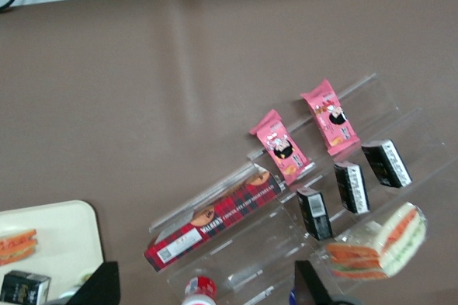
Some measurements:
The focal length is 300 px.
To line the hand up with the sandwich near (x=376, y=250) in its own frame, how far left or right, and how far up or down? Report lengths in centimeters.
right: 17.7, down: 7.2
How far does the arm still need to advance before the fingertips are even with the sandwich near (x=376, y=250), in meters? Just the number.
0.177
